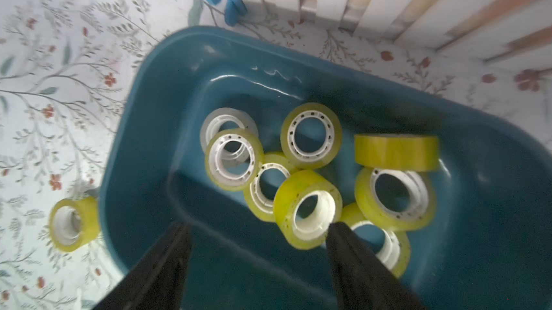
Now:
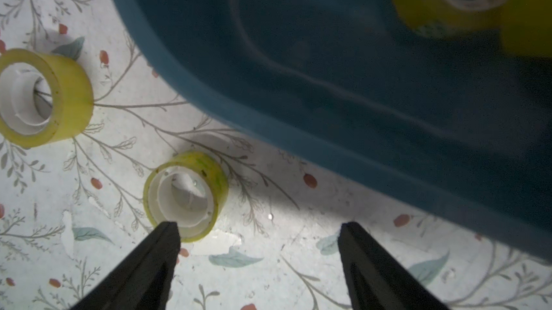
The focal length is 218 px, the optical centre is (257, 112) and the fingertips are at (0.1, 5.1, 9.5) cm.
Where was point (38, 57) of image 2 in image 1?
[77, 204]
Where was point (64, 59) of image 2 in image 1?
[90, 198]
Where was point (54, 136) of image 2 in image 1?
[80, 244]
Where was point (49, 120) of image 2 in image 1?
[78, 235]
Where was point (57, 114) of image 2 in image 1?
[83, 231]
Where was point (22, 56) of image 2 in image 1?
[69, 203]
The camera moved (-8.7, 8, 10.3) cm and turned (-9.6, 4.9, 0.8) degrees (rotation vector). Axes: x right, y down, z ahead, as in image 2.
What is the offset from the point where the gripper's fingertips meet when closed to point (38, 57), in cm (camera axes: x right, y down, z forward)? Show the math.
Match in image 1: (77, 204)
Lens distortion: small, but non-square pixels can throw off triangulation
Depth ≈ 11.2 cm
Right of the camera ≈ -11.3 cm
Down from the camera ≈ -2.6 cm
From the fingertips = (right, down, depth) − fingertips = (-11.3, -2.6, 11.2) − (0.1, 5.1, 9.5) = (-11.4, -7.7, 1.7) cm
Would closing now pinch that exact spot? no
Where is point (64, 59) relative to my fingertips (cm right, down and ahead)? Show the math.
Match in image 1: (90, 198)
Lens distortion: small, but non-square pixels can throw off triangulation
Depth ≈ 12.3 cm
Right of the camera ≈ -11.0 cm
Down from the camera ≈ -2.8 cm
From the fingertips = (right, down, depth) − fingertips = (-11.0, -2.8, 12.3) − (0.1, 5.1, 9.5) = (-11.1, -7.9, 2.8) cm
Would closing now pinch that exact spot? no
